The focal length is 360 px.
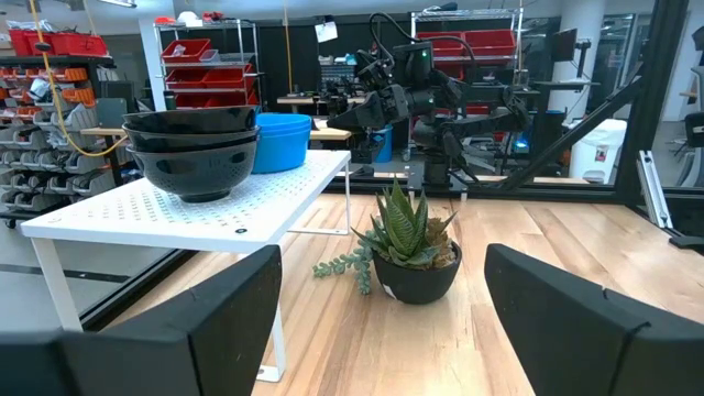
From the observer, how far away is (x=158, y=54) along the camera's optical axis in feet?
14.98

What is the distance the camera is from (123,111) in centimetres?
239.1

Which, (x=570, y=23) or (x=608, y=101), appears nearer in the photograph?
(x=608, y=101)

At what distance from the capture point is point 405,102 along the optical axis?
23.26 inches

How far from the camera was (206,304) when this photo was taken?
67 millimetres

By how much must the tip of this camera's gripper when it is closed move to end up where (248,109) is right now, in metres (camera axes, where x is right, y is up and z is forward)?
(-0.103, 0.100, 0.201)

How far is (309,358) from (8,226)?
13.240 feet

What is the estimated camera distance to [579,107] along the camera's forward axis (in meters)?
4.54

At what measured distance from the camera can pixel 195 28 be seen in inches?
175.62

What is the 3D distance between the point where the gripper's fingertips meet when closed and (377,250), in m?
0.28

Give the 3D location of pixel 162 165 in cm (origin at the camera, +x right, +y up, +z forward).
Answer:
(-16.1, 3.0, 29.6)

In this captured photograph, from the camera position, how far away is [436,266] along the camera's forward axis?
383mm

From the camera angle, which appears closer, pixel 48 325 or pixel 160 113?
pixel 160 113

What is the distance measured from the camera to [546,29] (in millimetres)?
4021

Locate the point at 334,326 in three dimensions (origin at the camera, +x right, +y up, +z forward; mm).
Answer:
(-21, -134, 382)

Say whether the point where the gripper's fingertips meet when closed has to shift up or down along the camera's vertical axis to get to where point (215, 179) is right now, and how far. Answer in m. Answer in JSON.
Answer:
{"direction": "up", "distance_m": 0.039}

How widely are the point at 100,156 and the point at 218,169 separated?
9.838ft

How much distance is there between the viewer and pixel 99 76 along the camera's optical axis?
246.0 centimetres

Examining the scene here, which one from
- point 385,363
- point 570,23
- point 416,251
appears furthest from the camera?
point 570,23

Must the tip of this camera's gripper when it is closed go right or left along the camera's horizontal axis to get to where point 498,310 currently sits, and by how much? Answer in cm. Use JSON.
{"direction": "right", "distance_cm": 3.0}

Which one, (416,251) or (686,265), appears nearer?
(416,251)

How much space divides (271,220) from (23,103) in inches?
128.14

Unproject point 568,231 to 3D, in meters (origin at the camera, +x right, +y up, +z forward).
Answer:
(0.361, -0.050, 0.598)

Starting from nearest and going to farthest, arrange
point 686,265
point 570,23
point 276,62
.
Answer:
1. point 686,265
2. point 570,23
3. point 276,62

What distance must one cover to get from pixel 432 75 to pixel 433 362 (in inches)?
20.39

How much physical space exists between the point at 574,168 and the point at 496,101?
341.7 centimetres

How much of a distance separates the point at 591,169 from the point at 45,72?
4653mm
